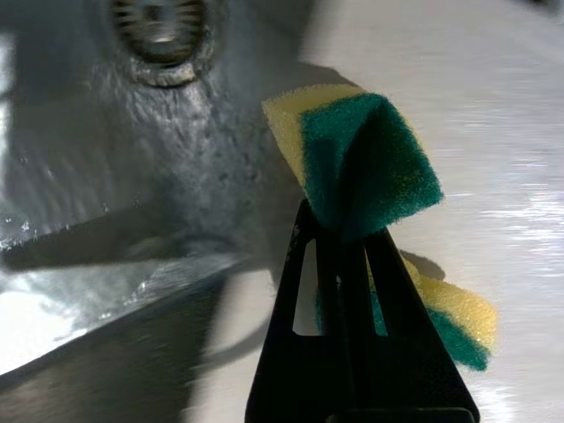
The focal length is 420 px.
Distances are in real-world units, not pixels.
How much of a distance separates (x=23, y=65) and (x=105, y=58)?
59mm

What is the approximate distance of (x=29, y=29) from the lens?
0.310 metres

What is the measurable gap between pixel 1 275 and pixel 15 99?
135 millimetres

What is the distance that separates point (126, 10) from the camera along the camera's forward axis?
34.8 cm

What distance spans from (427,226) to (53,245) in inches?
13.27

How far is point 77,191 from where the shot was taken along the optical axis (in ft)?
1.184

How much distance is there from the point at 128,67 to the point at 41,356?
10.09 inches

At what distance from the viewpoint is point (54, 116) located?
0.336 metres

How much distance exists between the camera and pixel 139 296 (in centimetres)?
41.5

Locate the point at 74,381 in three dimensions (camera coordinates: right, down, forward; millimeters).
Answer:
(-172, 142, 356)

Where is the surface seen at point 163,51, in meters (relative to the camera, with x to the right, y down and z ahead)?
(-0.102, -0.138, 0.376)

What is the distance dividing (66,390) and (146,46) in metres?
0.292

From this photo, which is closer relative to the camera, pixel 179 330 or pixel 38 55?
pixel 38 55

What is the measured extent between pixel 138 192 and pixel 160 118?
0.227 ft

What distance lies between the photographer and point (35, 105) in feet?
1.066

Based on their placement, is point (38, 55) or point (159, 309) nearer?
point (38, 55)

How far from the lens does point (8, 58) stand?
306 millimetres

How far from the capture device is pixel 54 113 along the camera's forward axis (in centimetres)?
33.5

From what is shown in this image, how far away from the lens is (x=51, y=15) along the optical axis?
31.7 cm

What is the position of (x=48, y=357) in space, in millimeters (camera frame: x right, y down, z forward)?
(-202, 126, 371)
